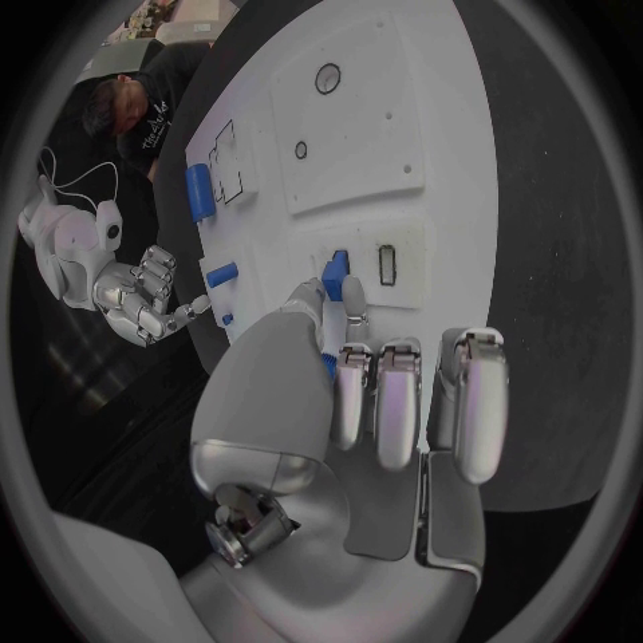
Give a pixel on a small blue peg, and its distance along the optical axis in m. (335, 272), 0.13 meters
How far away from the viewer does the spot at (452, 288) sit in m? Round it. about 0.11 meters
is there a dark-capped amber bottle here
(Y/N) N
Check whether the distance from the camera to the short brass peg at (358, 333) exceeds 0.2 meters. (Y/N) no short brass peg visible
